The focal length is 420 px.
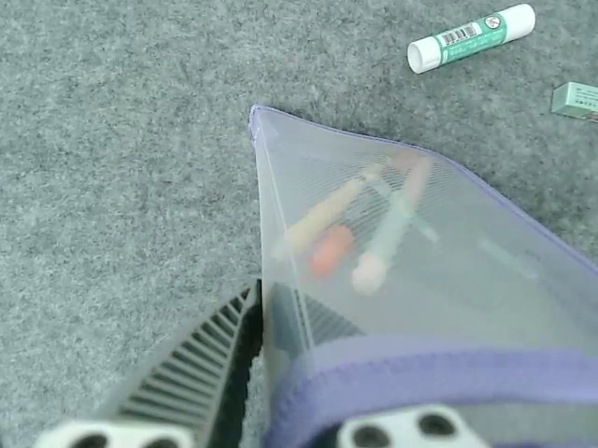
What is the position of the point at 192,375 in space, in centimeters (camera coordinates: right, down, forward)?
(-2.3, 3.3, 9.1)

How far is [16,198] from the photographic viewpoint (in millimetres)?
261

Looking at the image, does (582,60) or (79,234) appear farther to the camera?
(582,60)

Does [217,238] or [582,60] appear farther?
[582,60]

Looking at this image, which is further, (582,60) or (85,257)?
(582,60)

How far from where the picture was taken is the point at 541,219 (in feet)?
0.91

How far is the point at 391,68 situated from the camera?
28.3 cm

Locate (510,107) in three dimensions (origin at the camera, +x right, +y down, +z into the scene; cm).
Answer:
(14.3, -7.8, 28.4)

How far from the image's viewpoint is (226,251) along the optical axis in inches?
10.41

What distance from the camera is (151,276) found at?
26.0cm

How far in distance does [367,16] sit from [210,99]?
0.12 metres

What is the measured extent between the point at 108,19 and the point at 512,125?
0.28 metres

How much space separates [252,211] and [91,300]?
11.1 centimetres

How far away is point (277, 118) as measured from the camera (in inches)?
10.65

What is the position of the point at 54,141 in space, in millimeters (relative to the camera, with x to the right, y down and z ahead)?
(-152, -52, 266)

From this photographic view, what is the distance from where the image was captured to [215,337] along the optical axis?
0.10 meters

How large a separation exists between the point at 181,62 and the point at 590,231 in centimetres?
28.9

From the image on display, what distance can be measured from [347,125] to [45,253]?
8.06 inches

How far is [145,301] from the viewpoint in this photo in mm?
258

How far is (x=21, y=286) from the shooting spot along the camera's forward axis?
0.839 feet

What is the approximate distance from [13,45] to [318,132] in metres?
0.20
